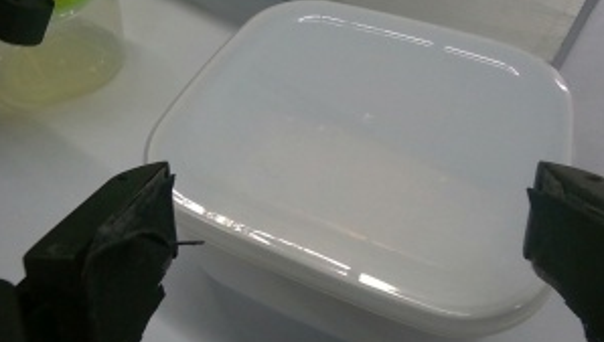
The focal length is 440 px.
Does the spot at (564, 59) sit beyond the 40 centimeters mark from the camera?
nope

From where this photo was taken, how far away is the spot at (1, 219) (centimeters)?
20.3 centimeters

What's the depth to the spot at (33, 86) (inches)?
9.2 inches

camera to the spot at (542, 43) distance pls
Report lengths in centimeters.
24.1 centimeters

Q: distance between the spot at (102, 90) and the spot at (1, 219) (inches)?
3.4 inches

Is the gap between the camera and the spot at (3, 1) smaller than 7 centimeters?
nope

